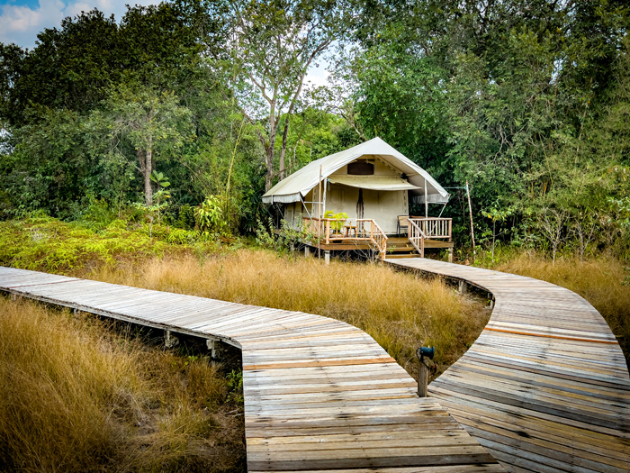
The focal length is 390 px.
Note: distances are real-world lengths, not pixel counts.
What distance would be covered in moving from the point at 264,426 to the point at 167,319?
3010 millimetres

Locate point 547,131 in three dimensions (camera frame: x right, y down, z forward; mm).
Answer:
(7683, -3478, 13000)

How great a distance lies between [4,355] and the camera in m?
4.19

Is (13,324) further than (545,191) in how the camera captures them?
No

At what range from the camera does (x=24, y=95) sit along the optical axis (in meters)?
18.3

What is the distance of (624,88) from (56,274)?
1562 cm

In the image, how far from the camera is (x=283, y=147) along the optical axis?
21359 mm

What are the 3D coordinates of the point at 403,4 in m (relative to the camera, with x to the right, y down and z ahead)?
(4.05, -10.57, 17.98)

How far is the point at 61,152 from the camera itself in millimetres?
17047

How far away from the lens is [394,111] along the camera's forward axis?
54.7 feet

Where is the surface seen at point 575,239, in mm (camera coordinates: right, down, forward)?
(7746, 80, 11703)

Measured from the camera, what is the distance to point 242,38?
1948 cm

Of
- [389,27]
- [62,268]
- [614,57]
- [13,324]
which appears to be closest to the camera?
[13,324]

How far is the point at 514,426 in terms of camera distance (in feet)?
9.06

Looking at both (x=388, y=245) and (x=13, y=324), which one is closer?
(x=13, y=324)

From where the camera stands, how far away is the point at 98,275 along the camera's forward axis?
8.70 meters

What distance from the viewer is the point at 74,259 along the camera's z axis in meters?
9.76

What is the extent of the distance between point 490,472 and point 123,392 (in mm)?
3335

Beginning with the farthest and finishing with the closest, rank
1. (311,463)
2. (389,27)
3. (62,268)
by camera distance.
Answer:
(389,27), (62,268), (311,463)

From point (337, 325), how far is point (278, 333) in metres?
0.83

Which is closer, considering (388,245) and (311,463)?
(311,463)

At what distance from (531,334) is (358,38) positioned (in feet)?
62.8

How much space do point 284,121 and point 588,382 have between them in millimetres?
22739
